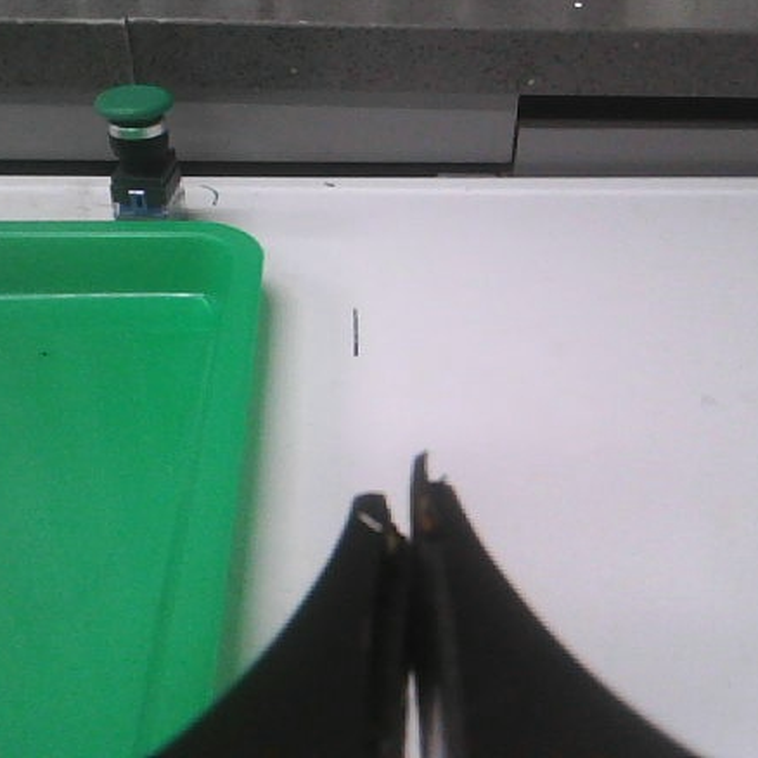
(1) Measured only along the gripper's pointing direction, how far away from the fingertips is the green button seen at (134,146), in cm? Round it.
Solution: 34
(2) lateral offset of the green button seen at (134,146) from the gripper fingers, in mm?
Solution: left by 135
